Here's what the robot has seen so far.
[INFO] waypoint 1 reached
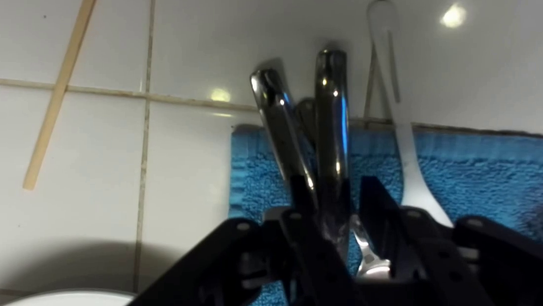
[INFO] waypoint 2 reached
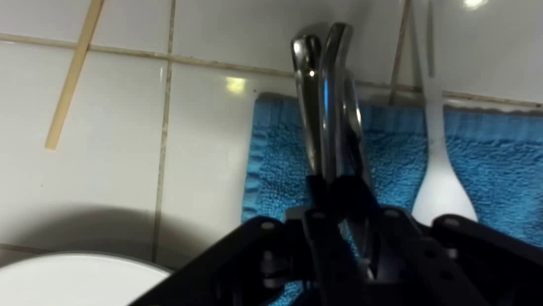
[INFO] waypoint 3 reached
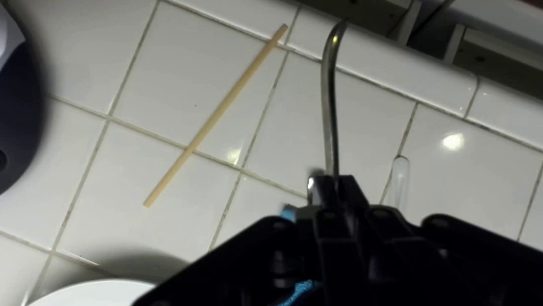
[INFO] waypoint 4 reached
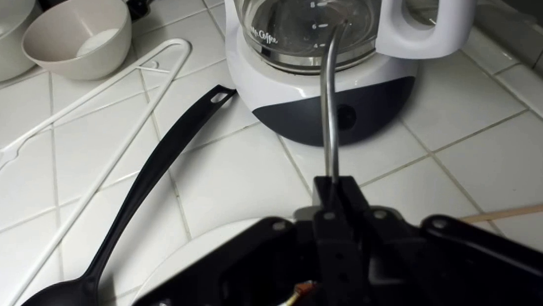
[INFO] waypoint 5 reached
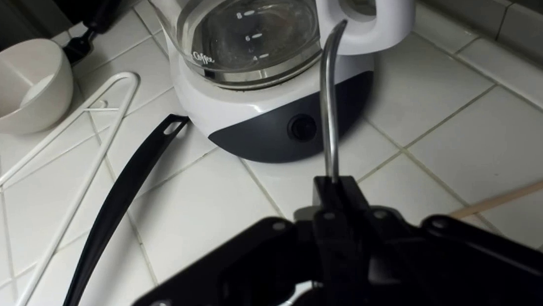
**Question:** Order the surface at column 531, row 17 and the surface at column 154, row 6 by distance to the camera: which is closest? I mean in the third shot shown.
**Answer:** The surface at column 154, row 6

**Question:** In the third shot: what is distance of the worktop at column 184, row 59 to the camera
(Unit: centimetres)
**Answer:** 28.7 cm

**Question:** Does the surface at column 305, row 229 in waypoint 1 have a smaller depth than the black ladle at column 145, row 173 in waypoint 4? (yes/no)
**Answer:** Yes

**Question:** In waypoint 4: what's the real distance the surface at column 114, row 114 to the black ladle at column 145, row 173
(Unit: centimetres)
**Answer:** 13.4 cm

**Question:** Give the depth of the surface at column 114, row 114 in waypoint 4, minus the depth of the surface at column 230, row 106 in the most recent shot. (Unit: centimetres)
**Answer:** 11.0 cm

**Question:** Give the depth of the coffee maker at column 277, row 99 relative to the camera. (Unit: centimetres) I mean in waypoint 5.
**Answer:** 29.0 cm

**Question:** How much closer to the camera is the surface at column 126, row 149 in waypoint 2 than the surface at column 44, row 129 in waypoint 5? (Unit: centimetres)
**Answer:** 23.1 cm

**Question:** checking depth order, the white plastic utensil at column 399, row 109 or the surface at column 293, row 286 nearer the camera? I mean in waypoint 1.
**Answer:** The surface at column 293, row 286

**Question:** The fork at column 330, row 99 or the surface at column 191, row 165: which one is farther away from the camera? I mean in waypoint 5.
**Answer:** The surface at column 191, row 165

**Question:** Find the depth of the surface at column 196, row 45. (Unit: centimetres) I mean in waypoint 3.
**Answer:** 28.7 cm

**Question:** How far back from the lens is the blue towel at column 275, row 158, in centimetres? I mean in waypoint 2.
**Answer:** 18.0 cm

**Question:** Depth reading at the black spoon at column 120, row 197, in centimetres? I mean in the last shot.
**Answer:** 29.6 cm

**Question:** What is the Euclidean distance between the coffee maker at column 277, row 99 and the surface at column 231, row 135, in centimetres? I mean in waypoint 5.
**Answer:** 5.2 cm

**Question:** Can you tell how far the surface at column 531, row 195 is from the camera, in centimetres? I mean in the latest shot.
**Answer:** 25.1 cm

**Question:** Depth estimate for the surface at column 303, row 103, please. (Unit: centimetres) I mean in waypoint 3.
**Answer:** 28.5 cm

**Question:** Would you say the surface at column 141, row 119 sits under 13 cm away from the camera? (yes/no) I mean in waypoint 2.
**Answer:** No

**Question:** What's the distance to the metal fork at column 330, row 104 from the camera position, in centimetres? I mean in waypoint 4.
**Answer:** 17.6 cm

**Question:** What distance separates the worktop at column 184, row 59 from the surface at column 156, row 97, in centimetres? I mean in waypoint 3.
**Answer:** 3.8 cm

